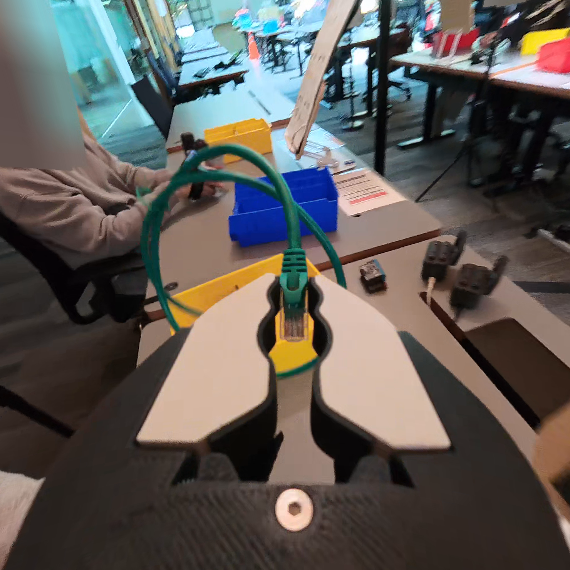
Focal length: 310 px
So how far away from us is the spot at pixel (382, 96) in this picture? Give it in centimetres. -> 133.4 centimetres.
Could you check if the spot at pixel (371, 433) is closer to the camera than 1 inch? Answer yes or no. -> No.
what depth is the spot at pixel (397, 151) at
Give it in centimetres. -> 294.7 centimetres.
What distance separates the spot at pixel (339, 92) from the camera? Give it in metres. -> 4.347 metres.
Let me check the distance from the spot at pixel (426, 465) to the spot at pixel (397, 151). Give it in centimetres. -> 333.3 centimetres.
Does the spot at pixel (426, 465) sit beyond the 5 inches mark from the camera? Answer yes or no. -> No.
